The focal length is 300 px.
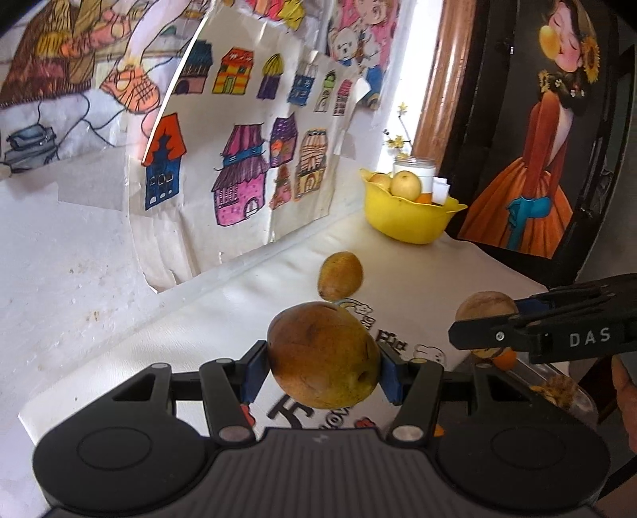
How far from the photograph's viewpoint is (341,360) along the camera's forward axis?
0.12 metres

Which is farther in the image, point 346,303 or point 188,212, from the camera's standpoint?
point 346,303

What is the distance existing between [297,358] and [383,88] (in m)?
0.59

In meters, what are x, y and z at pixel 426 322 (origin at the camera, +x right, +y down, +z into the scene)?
(0.137, 0.059, 0.365)

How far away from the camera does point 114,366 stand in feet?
0.68

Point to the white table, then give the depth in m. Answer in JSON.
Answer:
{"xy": [418, 275], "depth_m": 0.467}

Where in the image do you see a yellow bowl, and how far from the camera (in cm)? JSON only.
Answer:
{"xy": [410, 219], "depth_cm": 50.0}

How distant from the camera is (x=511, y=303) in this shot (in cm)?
16.1

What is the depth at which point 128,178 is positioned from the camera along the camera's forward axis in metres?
0.19

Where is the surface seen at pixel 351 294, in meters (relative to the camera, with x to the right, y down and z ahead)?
(0.037, 0.022, 0.358)

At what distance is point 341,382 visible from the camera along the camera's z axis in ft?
0.37

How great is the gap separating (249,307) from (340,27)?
40.4cm

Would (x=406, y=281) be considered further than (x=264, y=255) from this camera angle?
Yes

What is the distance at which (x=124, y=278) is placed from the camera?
8.87 inches

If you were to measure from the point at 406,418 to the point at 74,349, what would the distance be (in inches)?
10.85

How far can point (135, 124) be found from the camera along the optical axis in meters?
0.17

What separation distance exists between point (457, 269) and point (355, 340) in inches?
18.07

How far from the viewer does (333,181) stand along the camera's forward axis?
499 millimetres

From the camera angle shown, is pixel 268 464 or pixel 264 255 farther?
pixel 264 255

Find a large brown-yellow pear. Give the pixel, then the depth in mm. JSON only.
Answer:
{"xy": [323, 354], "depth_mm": 116}
